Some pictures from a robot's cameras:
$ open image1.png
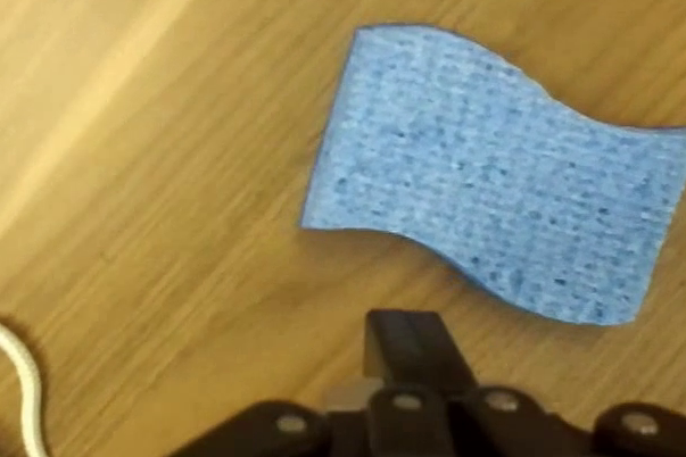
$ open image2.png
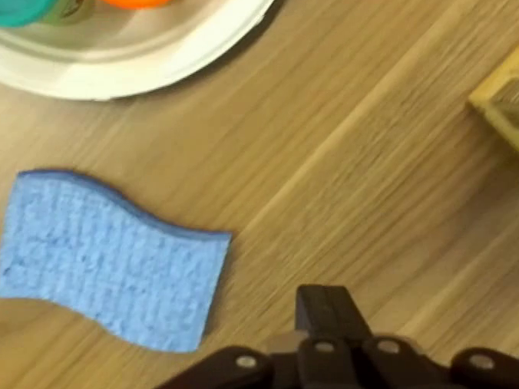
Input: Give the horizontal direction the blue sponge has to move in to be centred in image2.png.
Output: right
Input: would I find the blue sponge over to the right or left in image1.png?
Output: right
